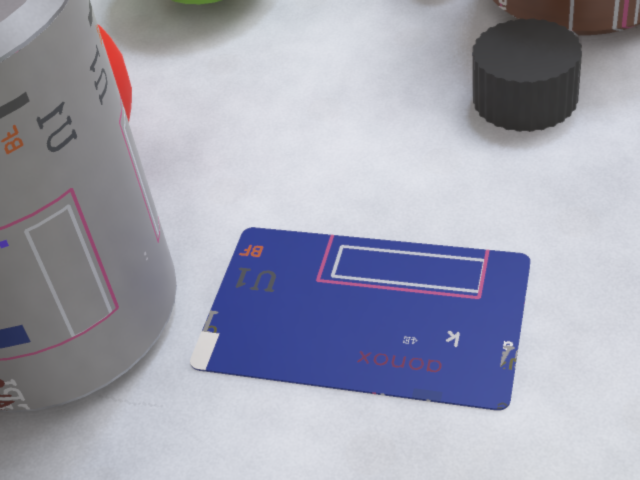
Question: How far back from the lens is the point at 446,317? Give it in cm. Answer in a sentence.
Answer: I'd estimate 28.1 cm.

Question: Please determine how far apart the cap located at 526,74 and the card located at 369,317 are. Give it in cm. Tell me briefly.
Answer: approx 9.5 cm

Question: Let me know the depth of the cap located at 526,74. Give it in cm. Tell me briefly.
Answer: 32.0 cm or so.

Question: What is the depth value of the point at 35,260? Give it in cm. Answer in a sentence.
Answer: It's about 23.7 cm away.

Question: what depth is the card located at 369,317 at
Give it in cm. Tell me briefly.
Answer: 28.4 cm or so.

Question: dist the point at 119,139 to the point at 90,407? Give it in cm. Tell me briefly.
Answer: Approximately 7.5 cm.

